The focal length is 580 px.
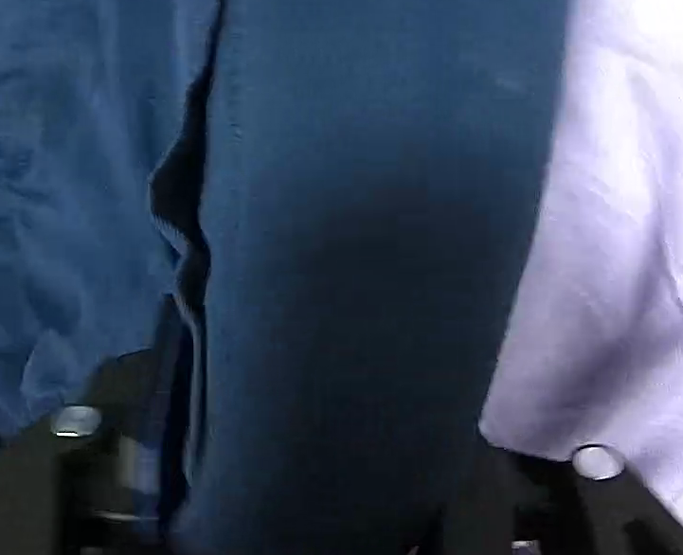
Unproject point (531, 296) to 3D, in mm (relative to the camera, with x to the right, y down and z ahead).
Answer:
(73, 9, 215)

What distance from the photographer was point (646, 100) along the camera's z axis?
186 millimetres

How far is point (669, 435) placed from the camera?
210 millimetres

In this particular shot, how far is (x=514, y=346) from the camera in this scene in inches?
8.82

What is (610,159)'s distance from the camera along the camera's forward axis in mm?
191

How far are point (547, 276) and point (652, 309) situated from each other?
0.045 meters

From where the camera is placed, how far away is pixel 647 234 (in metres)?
0.193

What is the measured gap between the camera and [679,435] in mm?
209

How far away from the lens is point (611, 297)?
204 millimetres

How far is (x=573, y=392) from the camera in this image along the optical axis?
220 mm

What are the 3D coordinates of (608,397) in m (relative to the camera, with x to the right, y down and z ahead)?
(0.108, 0.051, 0.214)

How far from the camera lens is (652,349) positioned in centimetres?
20.3

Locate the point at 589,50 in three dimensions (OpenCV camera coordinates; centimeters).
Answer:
(9.3, -7.6, 18.6)
